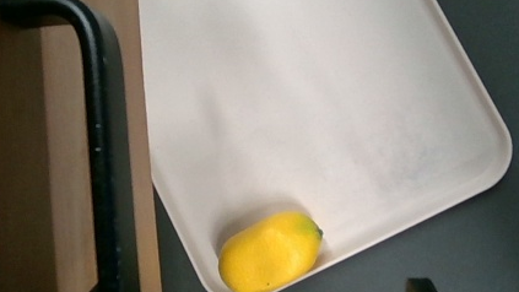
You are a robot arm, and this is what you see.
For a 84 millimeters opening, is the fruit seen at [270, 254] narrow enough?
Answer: Yes
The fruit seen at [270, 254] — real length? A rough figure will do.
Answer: 83 millimeters
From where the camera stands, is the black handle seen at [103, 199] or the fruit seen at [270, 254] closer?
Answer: The black handle
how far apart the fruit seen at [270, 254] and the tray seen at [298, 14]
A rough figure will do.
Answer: 192 millimeters
